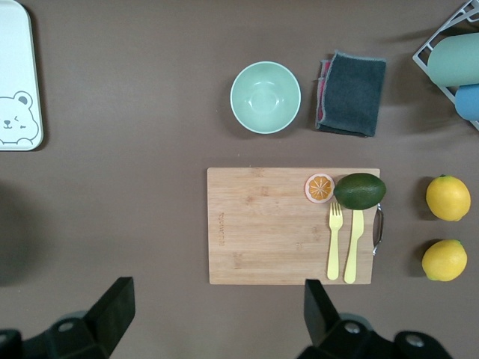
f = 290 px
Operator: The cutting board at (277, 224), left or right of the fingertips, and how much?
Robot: right by 85 mm
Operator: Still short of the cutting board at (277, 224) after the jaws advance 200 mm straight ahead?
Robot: yes
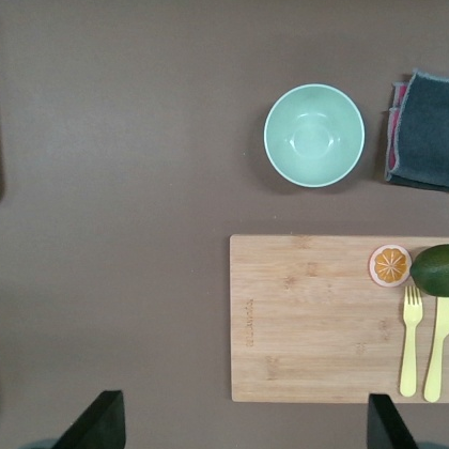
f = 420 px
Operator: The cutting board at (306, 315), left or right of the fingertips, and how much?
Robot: right by 54 mm
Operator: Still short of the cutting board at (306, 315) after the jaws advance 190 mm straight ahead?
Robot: yes
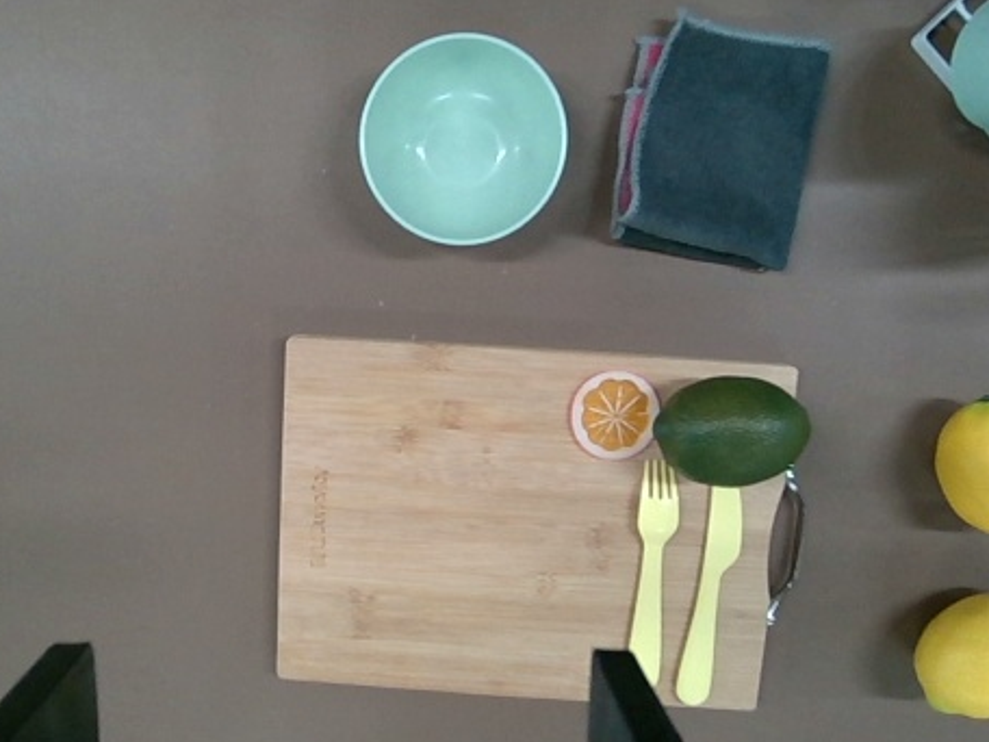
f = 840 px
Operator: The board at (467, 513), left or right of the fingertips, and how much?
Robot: right by 55 mm
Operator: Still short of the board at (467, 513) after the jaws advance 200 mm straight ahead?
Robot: yes
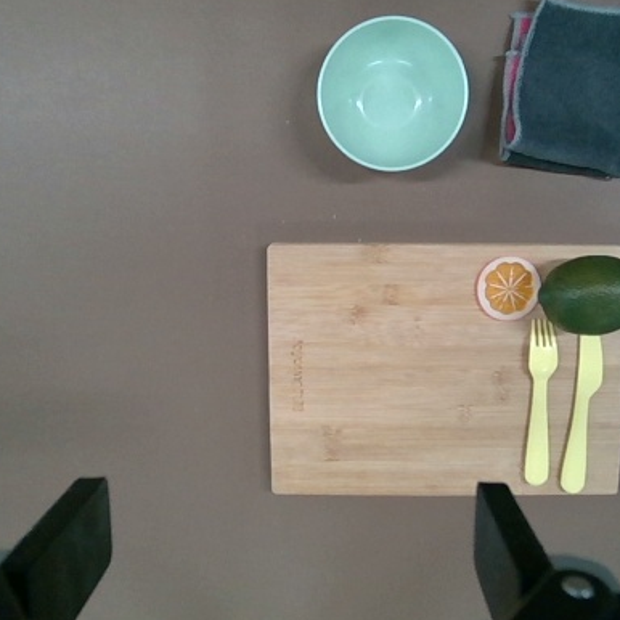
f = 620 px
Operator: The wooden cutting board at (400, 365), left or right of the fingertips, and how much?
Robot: right by 70 mm
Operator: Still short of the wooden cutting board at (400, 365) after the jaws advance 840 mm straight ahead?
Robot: no
